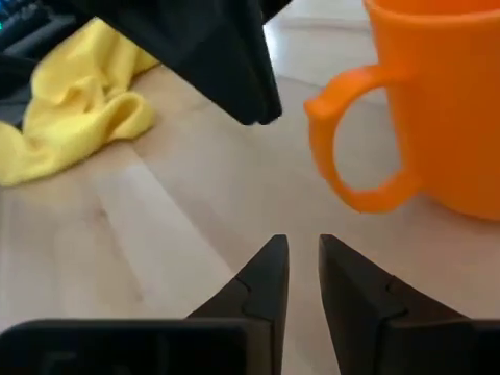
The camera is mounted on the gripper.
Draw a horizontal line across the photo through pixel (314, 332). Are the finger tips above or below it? Above.
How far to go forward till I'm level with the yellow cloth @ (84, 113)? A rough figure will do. Around 11 in.
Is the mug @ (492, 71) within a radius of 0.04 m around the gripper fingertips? No.
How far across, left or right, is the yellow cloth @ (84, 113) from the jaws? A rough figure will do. Left: 8 in.
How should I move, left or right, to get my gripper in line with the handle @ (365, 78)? Right.
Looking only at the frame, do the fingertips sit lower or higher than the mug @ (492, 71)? Lower.
